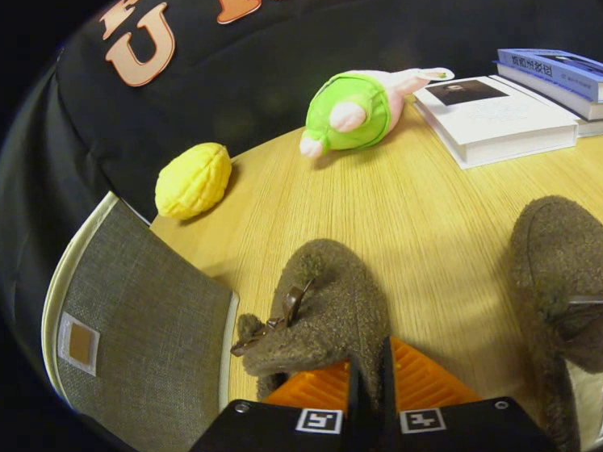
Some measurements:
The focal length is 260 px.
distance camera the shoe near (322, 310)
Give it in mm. Looks like 134 millimetres.
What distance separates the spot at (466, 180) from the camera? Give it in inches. It's roughly 9.1 inches from the lens.
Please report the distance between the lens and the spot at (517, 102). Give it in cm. The camera is 23.3 centimetres from the spot at (517, 102).
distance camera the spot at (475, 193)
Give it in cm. Depth: 21.5 centimetres.
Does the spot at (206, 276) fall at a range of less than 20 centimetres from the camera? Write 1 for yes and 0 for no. 0
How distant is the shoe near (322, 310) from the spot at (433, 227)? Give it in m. It's about 0.144 metres.
